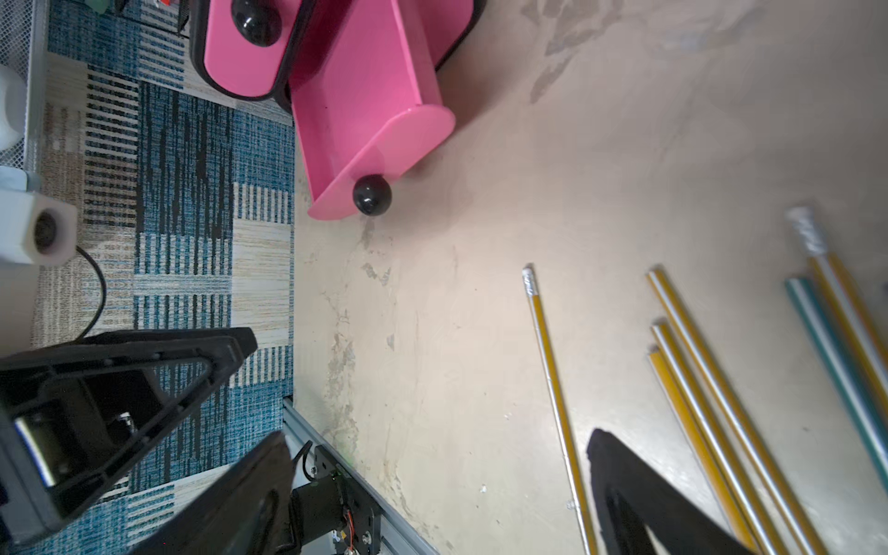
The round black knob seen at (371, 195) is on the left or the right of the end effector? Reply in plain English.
Measured against the claw, the round black knob seen at (371, 195) lies left.
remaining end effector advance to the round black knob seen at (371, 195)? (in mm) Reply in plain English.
To be level with the round black knob seen at (371, 195), the gripper must still advance 177mm.
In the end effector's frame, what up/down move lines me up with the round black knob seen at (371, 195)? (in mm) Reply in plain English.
The TCP, moving up or down in the end effector's frame to center on the round black knob seen at (371, 195), needs to go 32mm up.
